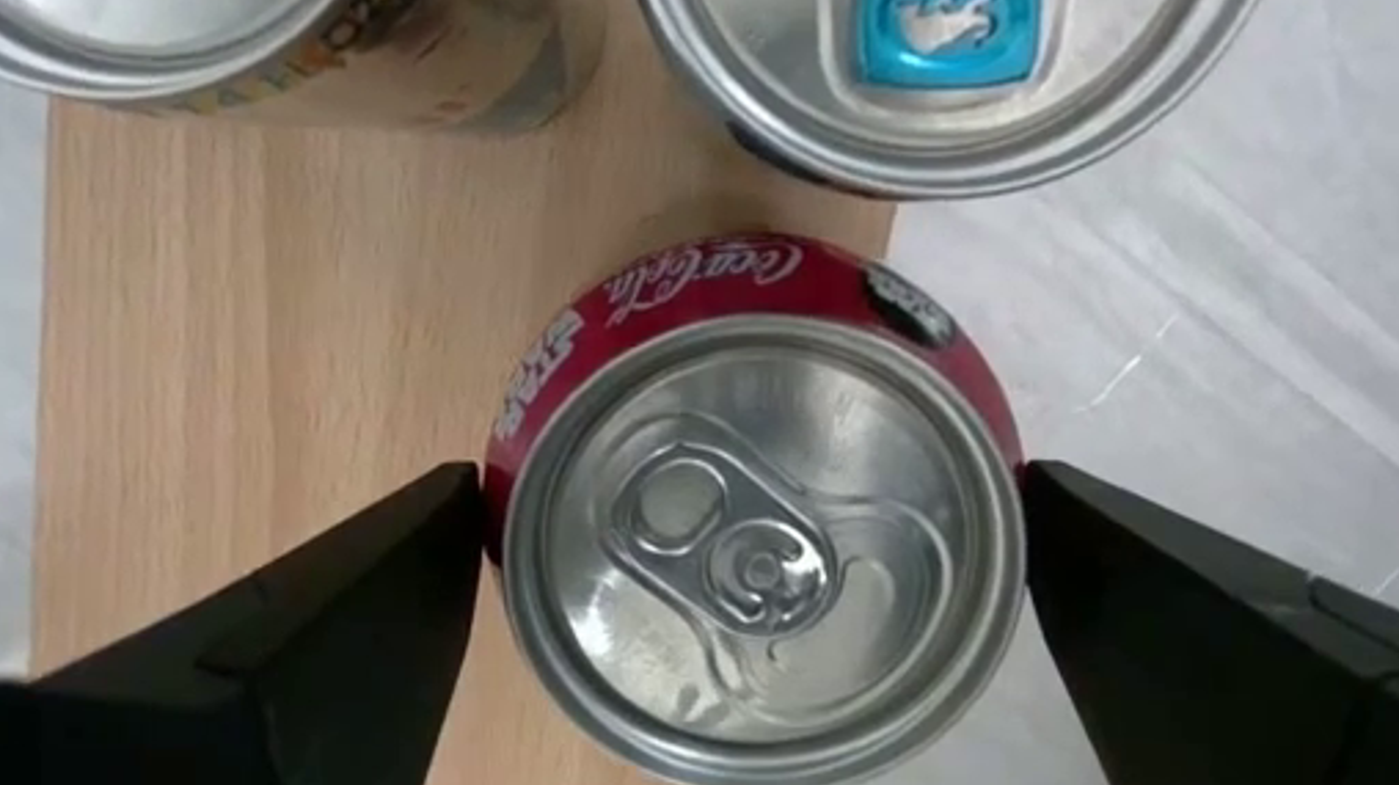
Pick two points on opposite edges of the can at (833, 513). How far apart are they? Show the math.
True span ~ 5.5 cm
Endpoints: (497, 523), (1018, 508)
Apparent span = sqrt((1018 - 497)**2 + (523 - 508)**2) = 521 px
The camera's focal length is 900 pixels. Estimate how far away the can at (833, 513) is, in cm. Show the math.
Depth = focal length * true span / apparent span = 900 * 5.5 / 521 = 9.5 cm
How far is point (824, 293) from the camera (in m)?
0.095
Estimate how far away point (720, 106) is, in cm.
7.5
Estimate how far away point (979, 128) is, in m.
0.076
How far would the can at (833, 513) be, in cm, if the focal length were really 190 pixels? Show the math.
Depth = focal length * true span / apparent span = 190 * 5.5 / 521 = 2.0 cm
